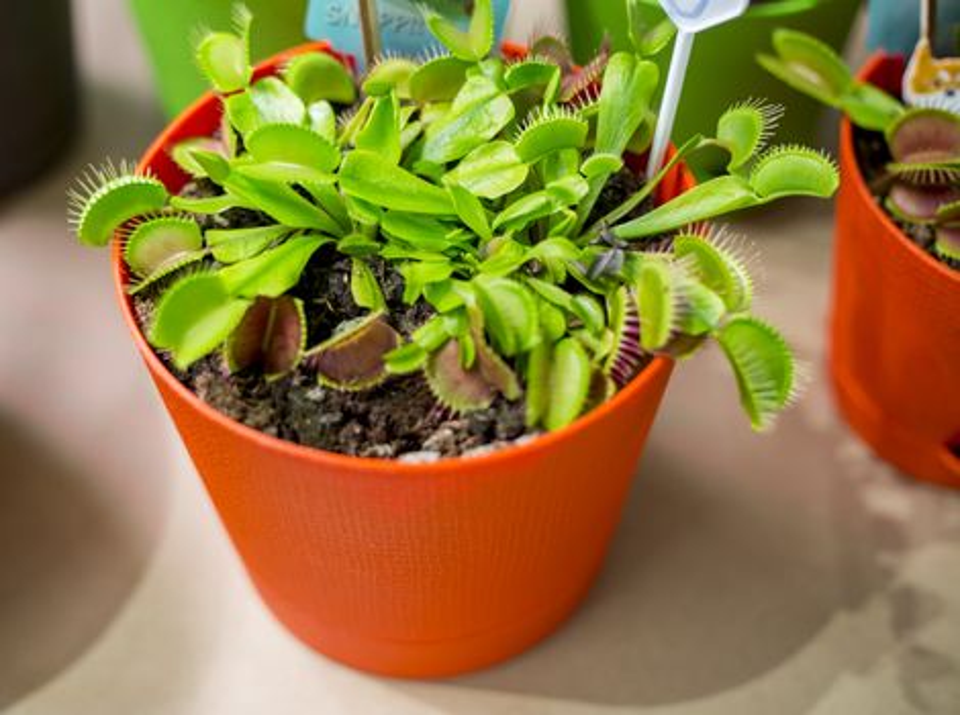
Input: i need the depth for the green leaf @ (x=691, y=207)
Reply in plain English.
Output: Measured from the camera, the green leaf @ (x=691, y=207) is 290 mm away.
